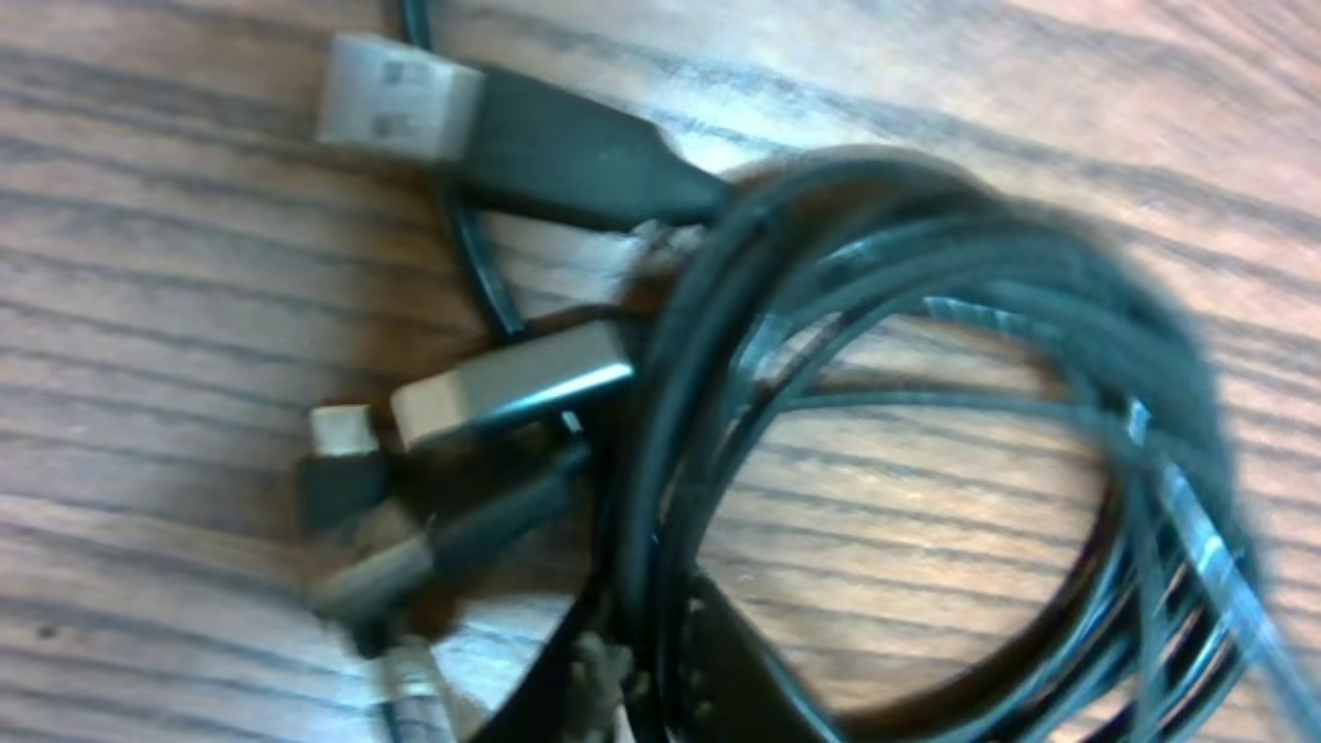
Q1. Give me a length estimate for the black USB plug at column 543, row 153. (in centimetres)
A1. At full length, the black USB plug at column 543, row 153 measures close to 5.0 centimetres.

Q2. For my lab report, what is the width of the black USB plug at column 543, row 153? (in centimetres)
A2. The black USB plug at column 543, row 153 is approximately 1.6 centimetres in width.

